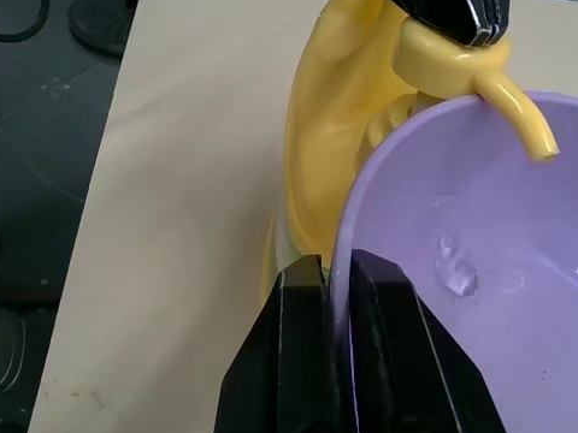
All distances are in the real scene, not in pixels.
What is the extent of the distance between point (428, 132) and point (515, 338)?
7.0cm

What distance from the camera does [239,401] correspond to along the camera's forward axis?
63 mm

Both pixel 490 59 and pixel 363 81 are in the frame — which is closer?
pixel 490 59

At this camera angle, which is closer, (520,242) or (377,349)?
(377,349)

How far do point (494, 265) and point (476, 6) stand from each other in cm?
7.5

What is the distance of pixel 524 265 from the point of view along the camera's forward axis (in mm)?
141

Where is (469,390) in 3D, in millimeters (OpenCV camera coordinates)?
(24, 23, 62)

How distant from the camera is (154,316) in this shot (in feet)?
0.829

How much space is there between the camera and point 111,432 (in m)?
0.218

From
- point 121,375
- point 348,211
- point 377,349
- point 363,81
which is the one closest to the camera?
point 377,349

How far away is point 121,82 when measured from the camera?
14.19 inches

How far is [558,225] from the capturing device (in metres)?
0.138

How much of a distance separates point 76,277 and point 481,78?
229mm

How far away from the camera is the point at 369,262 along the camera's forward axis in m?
0.083

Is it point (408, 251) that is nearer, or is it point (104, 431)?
point (408, 251)

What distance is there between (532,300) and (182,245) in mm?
196

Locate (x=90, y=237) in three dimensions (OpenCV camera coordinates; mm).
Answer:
(-112, 12, 276)

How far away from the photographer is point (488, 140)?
4.65 inches

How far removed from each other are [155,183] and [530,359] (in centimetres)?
24.0

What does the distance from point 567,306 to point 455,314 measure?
36 millimetres

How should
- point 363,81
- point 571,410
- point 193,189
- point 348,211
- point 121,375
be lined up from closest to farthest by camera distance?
1. point 348,211
2. point 571,410
3. point 363,81
4. point 121,375
5. point 193,189

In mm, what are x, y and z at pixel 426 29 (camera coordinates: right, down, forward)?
(32, -43, 109)

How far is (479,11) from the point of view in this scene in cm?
10.0
